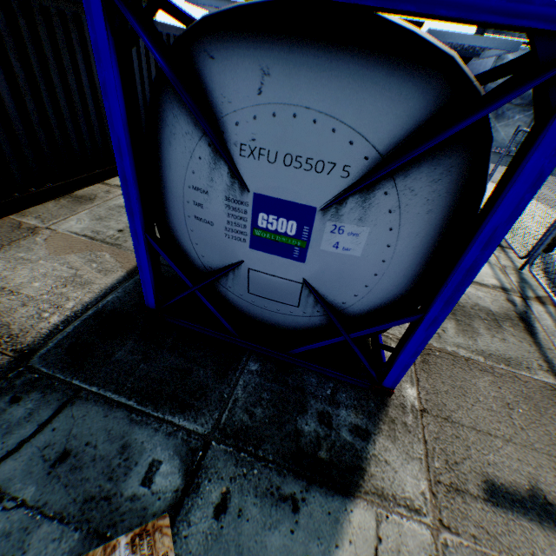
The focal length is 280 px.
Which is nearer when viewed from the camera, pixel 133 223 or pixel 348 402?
pixel 133 223

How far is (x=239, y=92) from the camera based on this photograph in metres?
1.87

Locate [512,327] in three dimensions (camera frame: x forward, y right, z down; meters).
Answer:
(4.18, 3.52, 0.74)

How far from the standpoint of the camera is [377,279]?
7.65 feet

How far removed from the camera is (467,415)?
2920 millimetres

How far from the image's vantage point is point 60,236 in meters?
4.41

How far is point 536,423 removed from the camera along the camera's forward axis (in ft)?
9.71

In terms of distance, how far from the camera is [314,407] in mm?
2764

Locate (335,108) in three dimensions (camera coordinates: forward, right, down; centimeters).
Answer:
(176, 37, -107)

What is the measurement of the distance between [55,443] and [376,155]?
10.7 ft

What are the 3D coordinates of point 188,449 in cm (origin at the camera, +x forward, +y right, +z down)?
(232, -75, 143)

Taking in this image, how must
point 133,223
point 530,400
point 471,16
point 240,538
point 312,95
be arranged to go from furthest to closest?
point 530,400
point 133,223
point 240,538
point 312,95
point 471,16

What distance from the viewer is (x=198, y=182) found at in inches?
89.3

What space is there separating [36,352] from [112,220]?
2892 millimetres

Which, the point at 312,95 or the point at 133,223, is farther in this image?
the point at 133,223

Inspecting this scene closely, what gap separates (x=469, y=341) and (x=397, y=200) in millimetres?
2941

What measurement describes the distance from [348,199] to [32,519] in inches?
121

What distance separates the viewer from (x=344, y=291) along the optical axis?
2445mm

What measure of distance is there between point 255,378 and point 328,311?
1085 mm

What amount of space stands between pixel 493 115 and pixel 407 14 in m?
24.7

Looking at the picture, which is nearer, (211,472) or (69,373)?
(211,472)

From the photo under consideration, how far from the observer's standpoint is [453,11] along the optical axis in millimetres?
1320

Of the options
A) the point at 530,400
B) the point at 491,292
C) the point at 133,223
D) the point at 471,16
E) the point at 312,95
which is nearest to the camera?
the point at 471,16
